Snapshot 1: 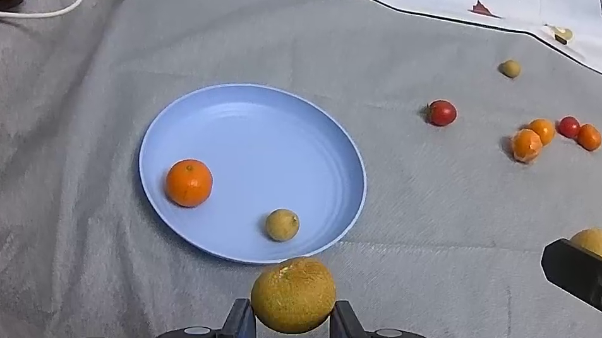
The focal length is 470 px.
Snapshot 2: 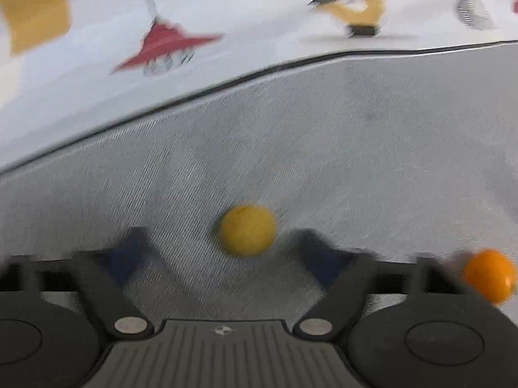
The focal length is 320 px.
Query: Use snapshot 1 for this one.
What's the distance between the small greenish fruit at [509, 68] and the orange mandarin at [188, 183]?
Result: Approximately 49.2 cm.
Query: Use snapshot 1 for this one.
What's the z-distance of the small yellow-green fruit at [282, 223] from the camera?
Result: 37.0 cm from the camera.
